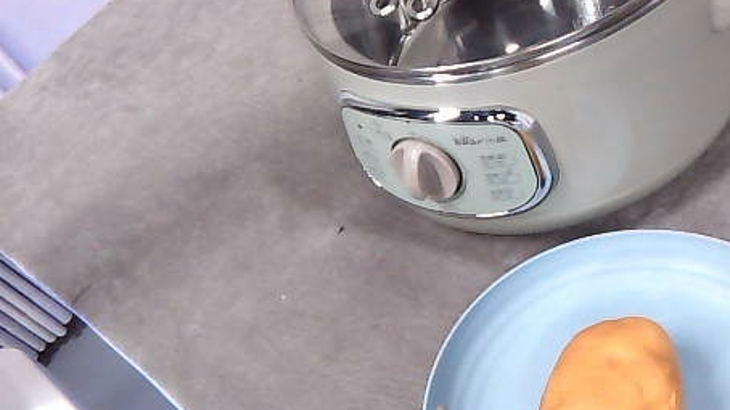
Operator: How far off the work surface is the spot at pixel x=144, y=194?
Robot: It's 0 mm up.
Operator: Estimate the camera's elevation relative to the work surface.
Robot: It's 345 mm up.
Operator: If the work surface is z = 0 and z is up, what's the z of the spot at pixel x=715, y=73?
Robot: It's 71 mm up.
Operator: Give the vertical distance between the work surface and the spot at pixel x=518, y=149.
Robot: Its height is 95 mm.
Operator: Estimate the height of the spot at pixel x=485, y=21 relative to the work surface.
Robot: Its height is 51 mm.
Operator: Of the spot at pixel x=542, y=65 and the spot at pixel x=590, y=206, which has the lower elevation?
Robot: It's the spot at pixel x=590, y=206.
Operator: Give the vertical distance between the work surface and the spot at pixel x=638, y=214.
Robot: Its height is 0 mm.
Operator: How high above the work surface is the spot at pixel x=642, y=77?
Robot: Its height is 102 mm.
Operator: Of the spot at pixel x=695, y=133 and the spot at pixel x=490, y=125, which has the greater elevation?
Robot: It's the spot at pixel x=490, y=125.
